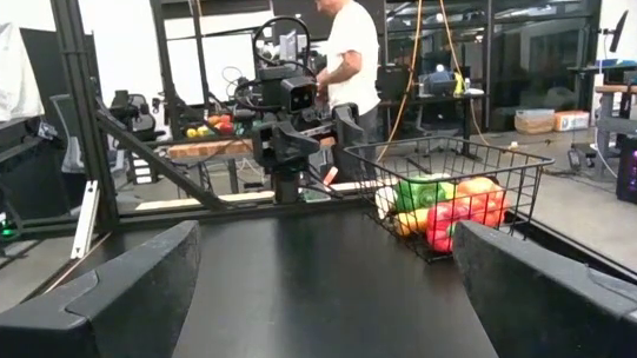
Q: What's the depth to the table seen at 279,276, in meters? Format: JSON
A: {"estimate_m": 0.523}
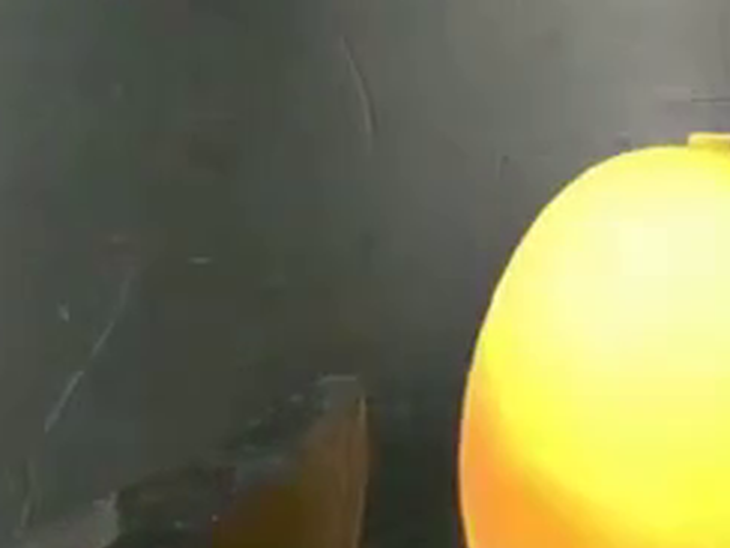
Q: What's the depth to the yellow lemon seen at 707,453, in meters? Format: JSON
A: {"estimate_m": 0.100}
